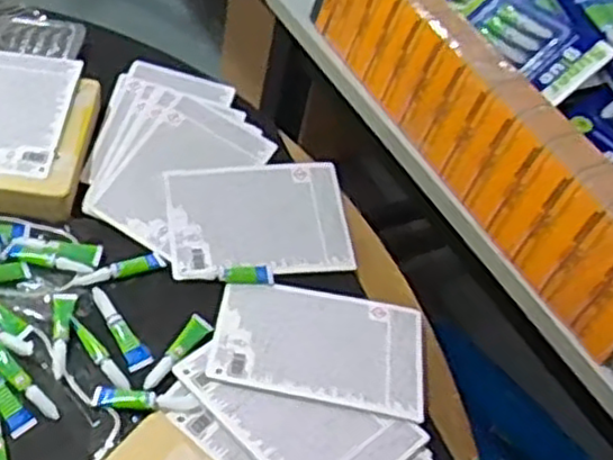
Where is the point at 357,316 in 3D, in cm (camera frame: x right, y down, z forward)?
(4.0, 7.4, 70.0)

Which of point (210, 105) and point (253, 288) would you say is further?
point (210, 105)

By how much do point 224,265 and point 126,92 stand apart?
234mm

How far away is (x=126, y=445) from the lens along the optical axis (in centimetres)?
55.8

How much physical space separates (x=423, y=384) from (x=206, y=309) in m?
0.19

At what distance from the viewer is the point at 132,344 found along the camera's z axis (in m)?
0.64

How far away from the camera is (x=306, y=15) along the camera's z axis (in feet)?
3.23

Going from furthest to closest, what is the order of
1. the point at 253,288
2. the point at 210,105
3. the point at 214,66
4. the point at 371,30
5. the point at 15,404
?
1. the point at 214,66
2. the point at 371,30
3. the point at 210,105
4. the point at 253,288
5. the point at 15,404

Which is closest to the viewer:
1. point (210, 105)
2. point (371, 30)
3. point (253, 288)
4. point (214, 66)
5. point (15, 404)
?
point (15, 404)

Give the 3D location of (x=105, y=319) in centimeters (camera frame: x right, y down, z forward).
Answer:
(-17.1, 7.7, 65.2)

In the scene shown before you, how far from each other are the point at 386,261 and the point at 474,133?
0.15 meters

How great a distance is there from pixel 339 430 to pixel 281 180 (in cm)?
25.2

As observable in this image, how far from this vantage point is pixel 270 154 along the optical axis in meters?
0.79

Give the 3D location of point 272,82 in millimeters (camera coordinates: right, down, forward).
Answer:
(-48, -204, 1082)

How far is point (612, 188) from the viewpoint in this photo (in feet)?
2.33

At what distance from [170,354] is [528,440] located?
3.384ft

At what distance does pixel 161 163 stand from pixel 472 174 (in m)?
0.30

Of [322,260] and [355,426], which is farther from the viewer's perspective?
[322,260]

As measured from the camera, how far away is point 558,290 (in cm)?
75.2

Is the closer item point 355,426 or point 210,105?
point 355,426

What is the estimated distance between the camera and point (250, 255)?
729 mm

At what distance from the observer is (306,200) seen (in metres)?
0.76

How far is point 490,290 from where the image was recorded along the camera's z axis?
84.0 centimetres
